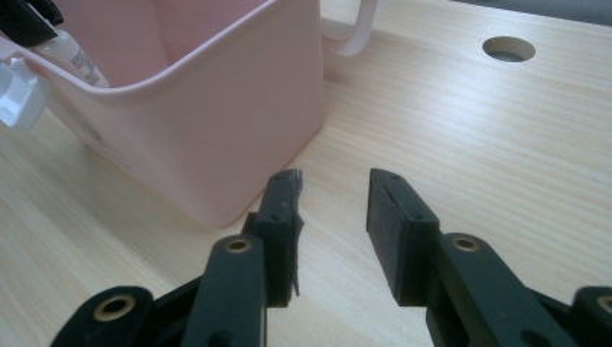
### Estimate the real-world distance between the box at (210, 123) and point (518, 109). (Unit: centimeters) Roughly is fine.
26 centimeters.

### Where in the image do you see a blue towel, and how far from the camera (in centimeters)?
Blue towel not visible.

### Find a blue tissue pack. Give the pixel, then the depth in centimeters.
No blue tissue pack in view.

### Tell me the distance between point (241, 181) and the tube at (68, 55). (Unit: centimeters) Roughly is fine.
16 centimeters.

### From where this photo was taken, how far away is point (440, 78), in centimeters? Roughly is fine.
31 centimeters.

